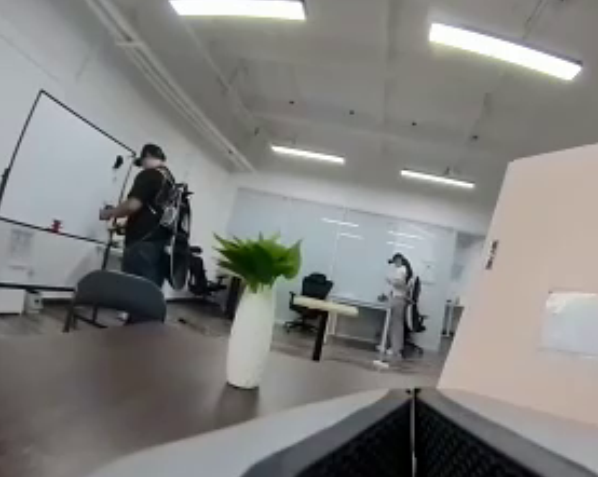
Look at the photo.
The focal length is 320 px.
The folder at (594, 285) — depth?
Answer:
Depth: 21.1 cm.
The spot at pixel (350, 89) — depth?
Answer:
Depth: 454.0 cm.
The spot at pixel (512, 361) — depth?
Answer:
Depth: 23.7 cm.
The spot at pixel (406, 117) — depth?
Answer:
Depth: 476.7 cm.
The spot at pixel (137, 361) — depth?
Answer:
Depth: 64.0 cm.
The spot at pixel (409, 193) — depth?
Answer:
Depth: 568.5 cm.
